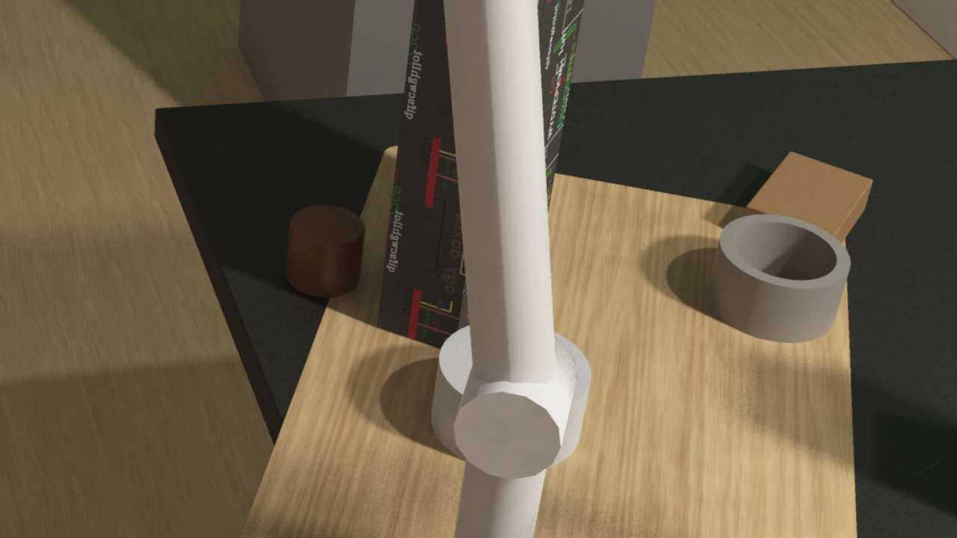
farther from camera (the cylinder at [324, 251] vs the spot at pixel [493, 25]): the cylinder at [324, 251]
true distance the cylinder at [324, 251] to the box at [813, 194]: 0.41 meters
depth of the box at [813, 194]: 1.47 meters
the spot at pixel [317, 39] compared to the spot at pixel [850, 187], nearer: the spot at pixel [850, 187]
the spot at pixel [789, 223]/the spot at pixel [880, 137] farther from lens: the spot at pixel [880, 137]
the spot at pixel [759, 272] depth: 1.34 meters
the spot at pixel [445, 417] distance from lens: 1.20 meters
